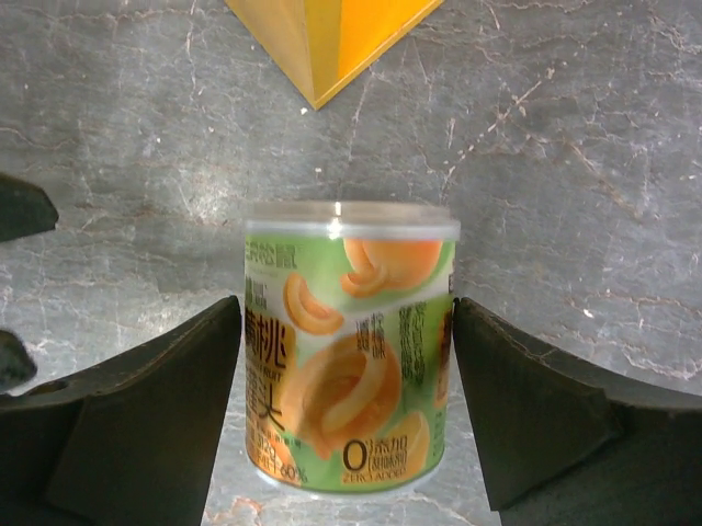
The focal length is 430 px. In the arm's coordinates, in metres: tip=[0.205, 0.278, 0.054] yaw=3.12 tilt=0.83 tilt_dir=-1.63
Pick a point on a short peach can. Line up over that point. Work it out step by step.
Short peach can: at (346, 351)
Going straight down, the gripper lands at: (345, 312)
Error right in the image ≈ -0.001 m
Error up in the image ≈ -0.006 m
Image right, in the arm's axes = (cos(yaw), sin(yaw)) = (cos(3.12), sin(3.12)) = (-1.000, 0.022)
Image up, in the arm's axes = (-sin(yaw), cos(yaw)) = (-0.022, -1.000)
Move = error right · image right + error up · image up = -0.001 · (-1.000, 0.022) + (-0.006) · (-0.022, -1.000) = (0.001, 0.006) m
New position = tip + move = (0.205, 0.278) + (0.001, 0.006) = (0.206, 0.284) m
Distance to move = √(0.001² + 0.006²) = 0.006 m
Lined up before the move (within 0.02 m)? 0.006 < 0.02, so yes
